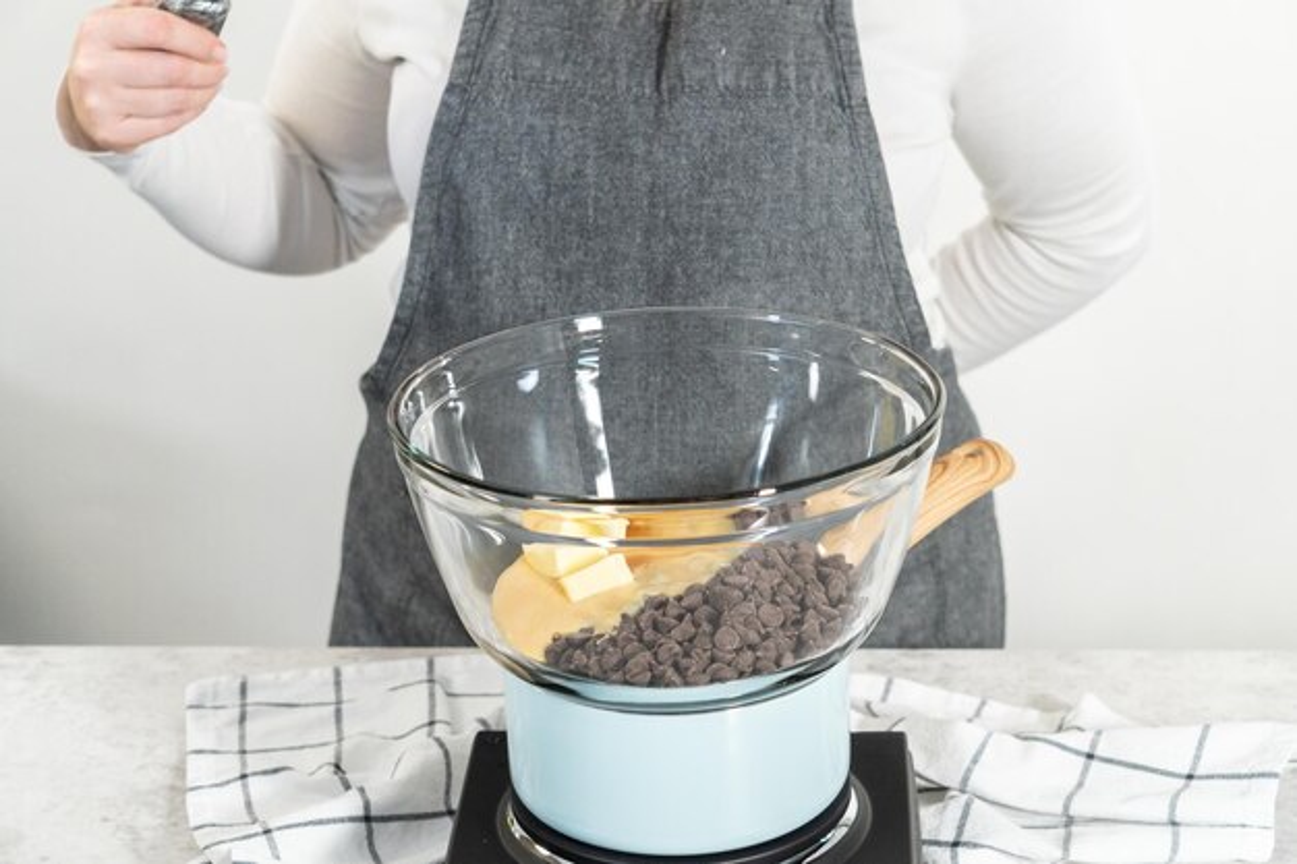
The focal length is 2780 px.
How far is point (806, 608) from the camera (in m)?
1.294
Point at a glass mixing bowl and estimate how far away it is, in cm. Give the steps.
Location: (670, 496)
Edge pixels: (417, 504), (923, 487)
Size in the image = sqrt((923 - 417)**2 + (504 - 487)**2) = 506 px
True size ~ 23.9 cm
Depth = focal length * true size / size in the image = 2780 * 23.9 / 506 = 131.3 cm
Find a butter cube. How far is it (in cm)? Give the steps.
Location: (574, 525)
Edge pixels: (523, 521), (626, 527)
Size in the image = sqrt((626 - 523)**2 + (527 - 521)**2) = 103 px
True size ~ 4.7 cm
Depth = focal length * true size / size in the image = 2780 * 4.7 / 103 = 126.9 cm
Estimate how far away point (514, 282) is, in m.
1.773
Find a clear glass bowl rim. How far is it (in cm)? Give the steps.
Location: (666, 502)
Edge pixels: (388, 427), (943, 394)
Size in the image = sqrt((943 - 388)**2 + (427 - 394)**2) = 556 px
True size ~ 25.9 cm
Depth = focal length * true size / size in the image = 2780 * 25.9 / 556 = 129.5 cm
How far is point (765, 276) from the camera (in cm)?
174.4
